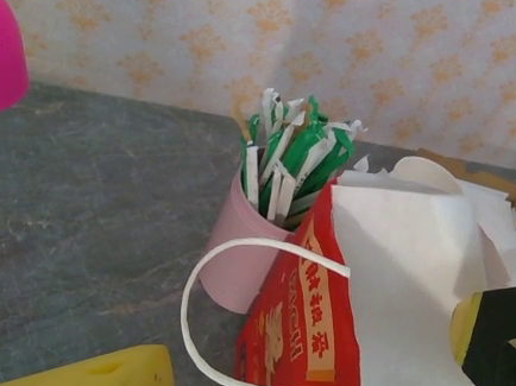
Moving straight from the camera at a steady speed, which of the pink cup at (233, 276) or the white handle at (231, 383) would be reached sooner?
The white handle.

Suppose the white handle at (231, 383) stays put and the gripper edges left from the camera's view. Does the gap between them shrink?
Yes.

